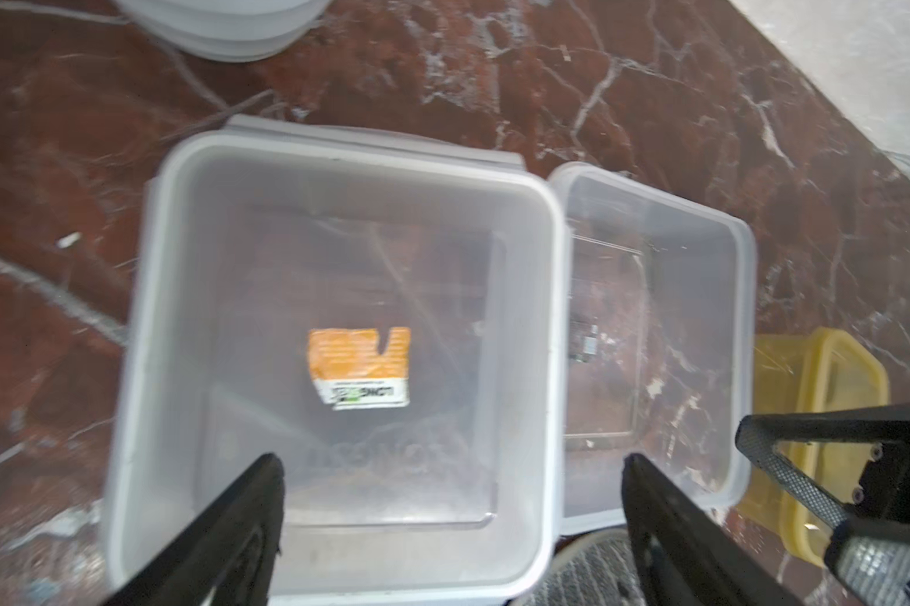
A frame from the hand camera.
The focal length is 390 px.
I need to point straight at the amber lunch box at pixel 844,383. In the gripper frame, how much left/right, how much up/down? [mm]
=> right: 333 millimeters, down: 155 millimeters
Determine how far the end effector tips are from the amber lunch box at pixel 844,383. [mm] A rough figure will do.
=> 414 millimeters
